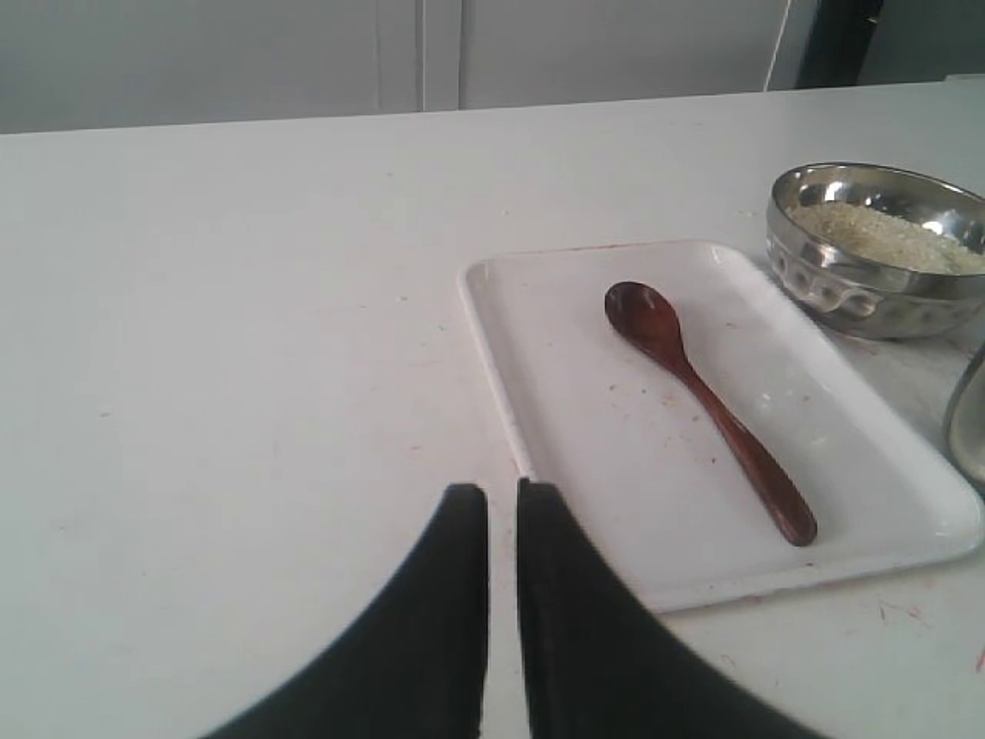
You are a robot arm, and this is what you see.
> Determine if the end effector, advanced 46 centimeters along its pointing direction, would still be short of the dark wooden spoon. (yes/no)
no
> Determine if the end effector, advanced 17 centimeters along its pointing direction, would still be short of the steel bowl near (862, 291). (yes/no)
yes
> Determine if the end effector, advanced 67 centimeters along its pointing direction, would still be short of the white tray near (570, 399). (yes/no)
no
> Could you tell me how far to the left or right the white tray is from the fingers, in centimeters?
4.4 right
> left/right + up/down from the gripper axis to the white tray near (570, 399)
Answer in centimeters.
4.4 right; 11.4 down
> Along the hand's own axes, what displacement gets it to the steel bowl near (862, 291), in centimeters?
22.4 right; 6.5 down; 34.1 forward
